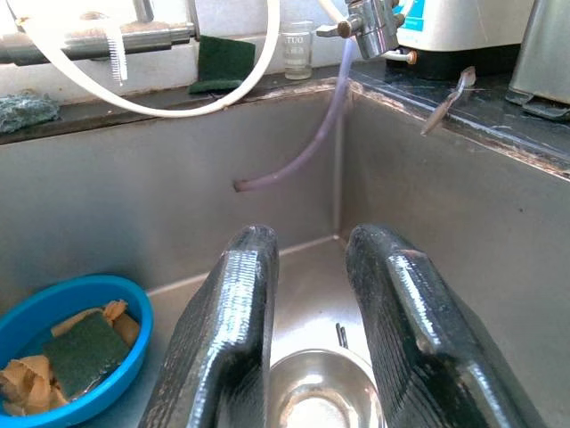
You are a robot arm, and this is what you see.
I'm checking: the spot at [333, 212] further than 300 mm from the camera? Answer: yes
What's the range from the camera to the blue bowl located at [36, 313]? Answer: 380 mm
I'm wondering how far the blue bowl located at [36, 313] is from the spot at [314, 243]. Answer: 344 mm
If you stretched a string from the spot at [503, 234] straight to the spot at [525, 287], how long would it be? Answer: 40 mm
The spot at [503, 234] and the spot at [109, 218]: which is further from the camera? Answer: the spot at [109, 218]
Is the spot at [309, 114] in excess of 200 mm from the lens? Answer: yes
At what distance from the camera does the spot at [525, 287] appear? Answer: 255 mm
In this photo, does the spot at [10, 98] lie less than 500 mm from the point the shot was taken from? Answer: yes
